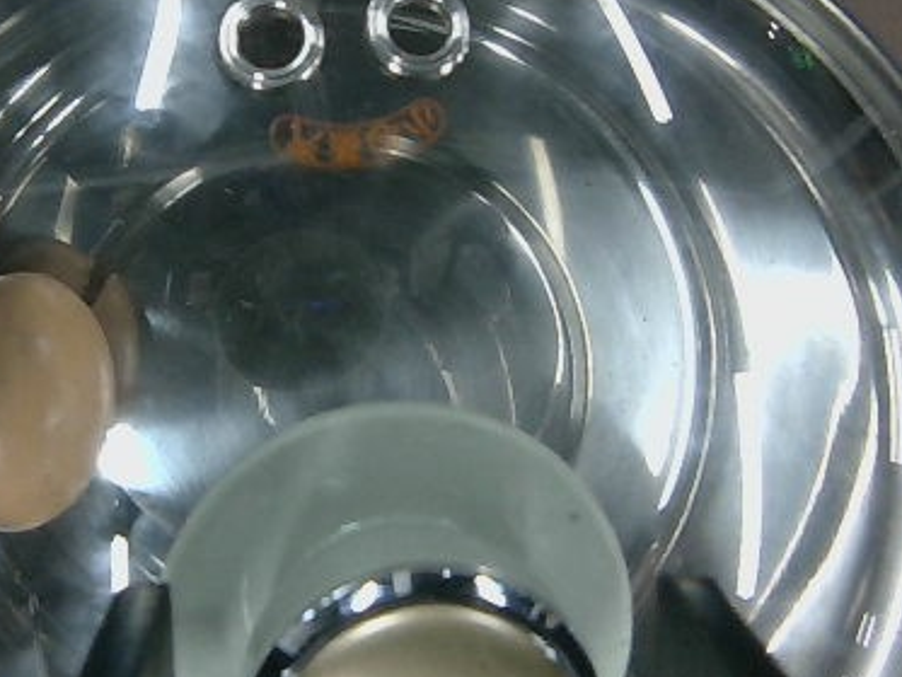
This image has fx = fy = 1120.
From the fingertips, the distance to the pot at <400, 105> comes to 14.0cm.
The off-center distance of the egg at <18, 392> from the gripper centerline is 8.2cm left.
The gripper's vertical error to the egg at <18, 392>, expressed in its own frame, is 1.3cm up.
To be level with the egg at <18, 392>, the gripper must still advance 9.2cm.
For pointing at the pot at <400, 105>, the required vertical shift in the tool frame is up.
